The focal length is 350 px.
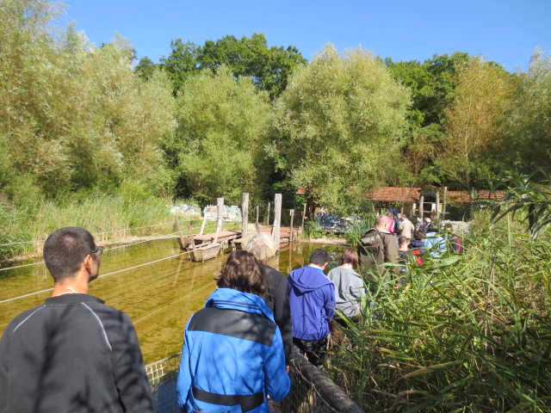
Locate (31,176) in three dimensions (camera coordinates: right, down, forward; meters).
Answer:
(-8.03, -0.98, 11.51)

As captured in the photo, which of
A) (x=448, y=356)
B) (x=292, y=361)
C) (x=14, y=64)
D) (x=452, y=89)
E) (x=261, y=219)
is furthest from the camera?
(x=452, y=89)

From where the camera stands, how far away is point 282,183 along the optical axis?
26359 mm

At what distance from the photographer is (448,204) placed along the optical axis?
20172 mm

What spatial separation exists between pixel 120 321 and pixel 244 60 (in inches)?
1466

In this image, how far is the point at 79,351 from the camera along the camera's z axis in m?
1.24

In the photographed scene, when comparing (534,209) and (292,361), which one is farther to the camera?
(292,361)

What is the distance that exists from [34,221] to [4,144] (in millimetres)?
2470

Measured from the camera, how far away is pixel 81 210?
42.1 feet

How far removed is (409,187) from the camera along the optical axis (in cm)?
2331

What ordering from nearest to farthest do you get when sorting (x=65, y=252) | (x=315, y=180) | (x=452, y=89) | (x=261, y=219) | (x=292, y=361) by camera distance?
(x=65, y=252)
(x=292, y=361)
(x=315, y=180)
(x=261, y=219)
(x=452, y=89)

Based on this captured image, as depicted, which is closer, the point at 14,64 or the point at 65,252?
the point at 65,252

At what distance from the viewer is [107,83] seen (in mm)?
17203

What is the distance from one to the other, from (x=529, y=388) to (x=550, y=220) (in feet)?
2.26

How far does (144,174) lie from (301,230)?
900cm

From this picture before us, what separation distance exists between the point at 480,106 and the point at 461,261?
23586 millimetres

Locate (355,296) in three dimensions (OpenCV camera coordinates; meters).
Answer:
(0.84, 0.94, 3.67)

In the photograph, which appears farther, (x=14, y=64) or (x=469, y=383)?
(x=14, y=64)

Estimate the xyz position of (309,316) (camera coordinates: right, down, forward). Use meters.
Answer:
(0.31, 1.00, 3.18)

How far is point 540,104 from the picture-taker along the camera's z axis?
1767cm

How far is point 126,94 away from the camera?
57.9ft

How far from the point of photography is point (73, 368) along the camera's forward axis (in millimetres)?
1240

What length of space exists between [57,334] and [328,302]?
7.68 ft
